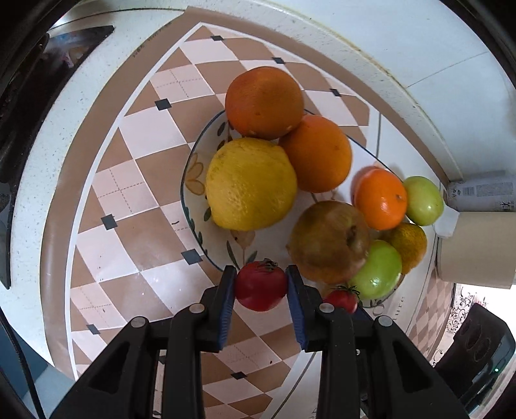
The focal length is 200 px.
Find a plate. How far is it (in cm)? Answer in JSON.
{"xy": [191, 167], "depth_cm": 13.3}
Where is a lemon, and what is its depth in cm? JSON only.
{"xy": [251, 188], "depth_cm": 10.7}
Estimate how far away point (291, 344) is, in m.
0.185
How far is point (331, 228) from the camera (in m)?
0.125
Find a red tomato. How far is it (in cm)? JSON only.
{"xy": [260, 286], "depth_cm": 10.5}
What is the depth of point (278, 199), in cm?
11.6
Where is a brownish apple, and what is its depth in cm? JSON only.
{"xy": [327, 240], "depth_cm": 12.4}
